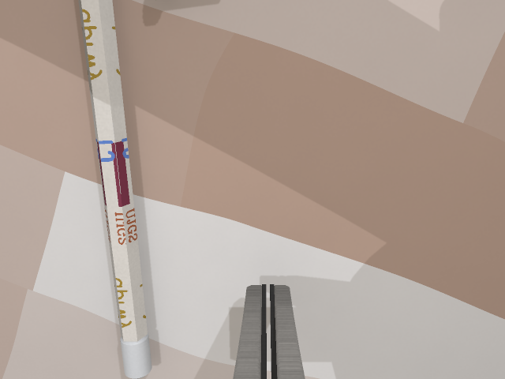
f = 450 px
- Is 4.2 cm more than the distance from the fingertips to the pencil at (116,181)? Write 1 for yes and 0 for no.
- 0
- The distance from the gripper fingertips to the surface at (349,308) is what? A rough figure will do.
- About 3 cm.
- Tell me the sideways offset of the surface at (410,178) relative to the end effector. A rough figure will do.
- 4 cm to the right or so.
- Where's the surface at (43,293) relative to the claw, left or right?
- Pretty sure it's left.
